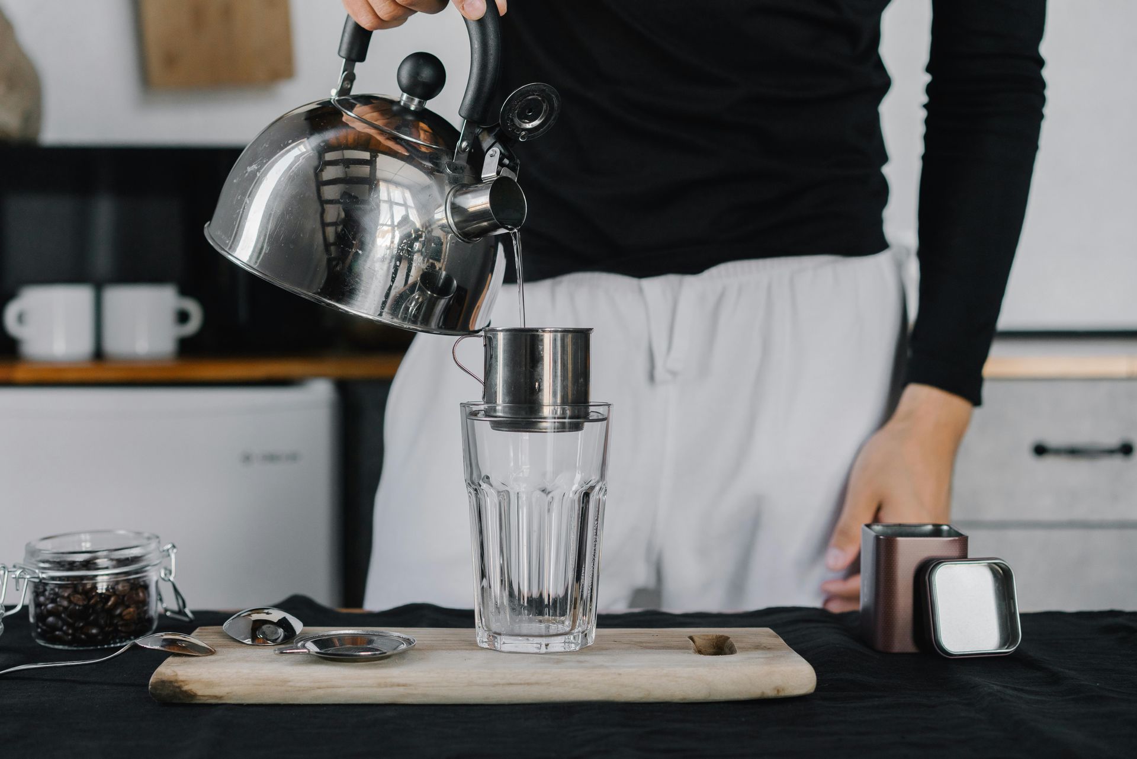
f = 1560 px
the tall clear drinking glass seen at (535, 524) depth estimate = 90.1 centimetres
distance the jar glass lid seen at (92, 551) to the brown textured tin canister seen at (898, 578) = 48.0 centimetres
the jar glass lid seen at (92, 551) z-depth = 93.2 centimetres
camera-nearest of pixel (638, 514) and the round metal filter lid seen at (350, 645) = the round metal filter lid seen at (350, 645)
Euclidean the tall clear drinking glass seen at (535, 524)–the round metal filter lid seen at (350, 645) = 12.5 centimetres
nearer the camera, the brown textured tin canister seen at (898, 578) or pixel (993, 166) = the brown textured tin canister seen at (898, 578)
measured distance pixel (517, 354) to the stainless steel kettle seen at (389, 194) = 11.1 centimetres
